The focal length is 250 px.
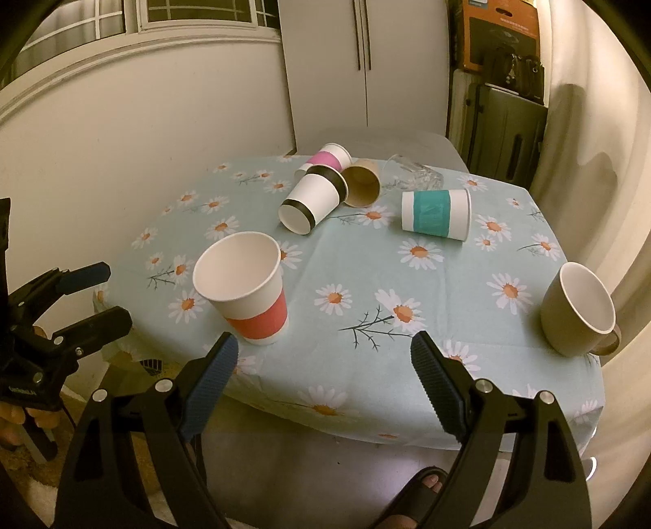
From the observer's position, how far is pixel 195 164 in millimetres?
857

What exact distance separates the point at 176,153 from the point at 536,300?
1.08 m

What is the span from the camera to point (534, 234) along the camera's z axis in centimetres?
31.1

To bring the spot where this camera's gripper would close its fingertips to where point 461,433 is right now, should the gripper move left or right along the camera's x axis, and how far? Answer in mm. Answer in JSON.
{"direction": "right", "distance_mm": 43}

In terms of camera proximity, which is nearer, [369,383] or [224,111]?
[369,383]

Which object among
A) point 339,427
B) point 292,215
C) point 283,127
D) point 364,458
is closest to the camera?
point 339,427

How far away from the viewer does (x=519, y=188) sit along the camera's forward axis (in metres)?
0.42

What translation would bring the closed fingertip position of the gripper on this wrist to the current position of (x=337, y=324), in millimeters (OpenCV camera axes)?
(14, 17, 117)

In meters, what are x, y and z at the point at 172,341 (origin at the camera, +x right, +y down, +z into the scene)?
(-0.176, 0.083, 0.246)

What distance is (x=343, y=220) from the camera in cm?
36.7

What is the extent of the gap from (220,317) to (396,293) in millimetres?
199

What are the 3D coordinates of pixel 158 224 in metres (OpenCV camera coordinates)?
(-0.342, -0.096, 0.434)

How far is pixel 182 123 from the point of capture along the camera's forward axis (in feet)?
2.37

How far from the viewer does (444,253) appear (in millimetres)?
302

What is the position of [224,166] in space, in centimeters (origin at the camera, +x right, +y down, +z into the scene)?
(-26.7, -28.3, 60.0)

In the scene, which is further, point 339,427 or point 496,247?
point 496,247

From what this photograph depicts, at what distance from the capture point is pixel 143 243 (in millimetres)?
391

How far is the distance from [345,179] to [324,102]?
1344 millimetres

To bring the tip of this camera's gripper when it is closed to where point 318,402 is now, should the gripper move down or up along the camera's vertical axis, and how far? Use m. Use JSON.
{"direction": "down", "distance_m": 0.081}

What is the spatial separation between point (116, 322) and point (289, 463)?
557 millimetres

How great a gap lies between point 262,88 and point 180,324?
4.612 ft

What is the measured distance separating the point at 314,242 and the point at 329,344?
0.502ft

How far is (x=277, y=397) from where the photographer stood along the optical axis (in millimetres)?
216

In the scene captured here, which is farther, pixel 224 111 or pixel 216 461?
pixel 224 111

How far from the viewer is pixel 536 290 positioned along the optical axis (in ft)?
0.78

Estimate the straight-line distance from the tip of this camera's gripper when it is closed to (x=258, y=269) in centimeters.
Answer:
9.6

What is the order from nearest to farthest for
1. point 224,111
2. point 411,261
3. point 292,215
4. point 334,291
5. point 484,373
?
point 484,373 < point 334,291 < point 411,261 < point 292,215 < point 224,111
